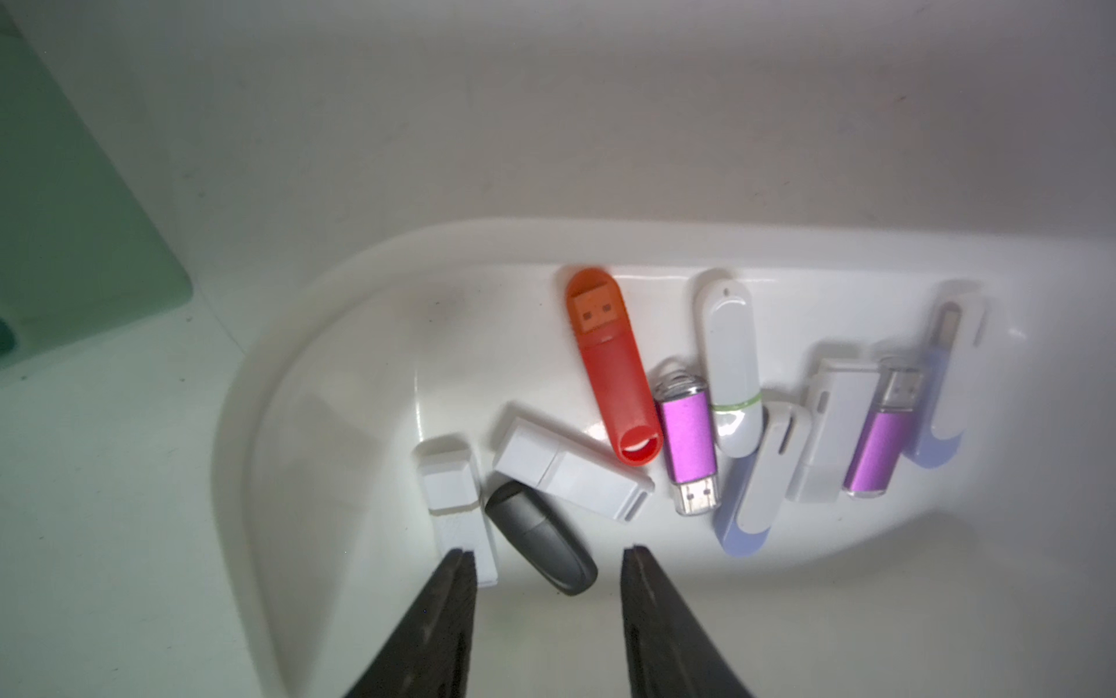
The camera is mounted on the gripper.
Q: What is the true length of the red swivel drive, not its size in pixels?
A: about 6.6 cm
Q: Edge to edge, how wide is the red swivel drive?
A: about 1.7 cm
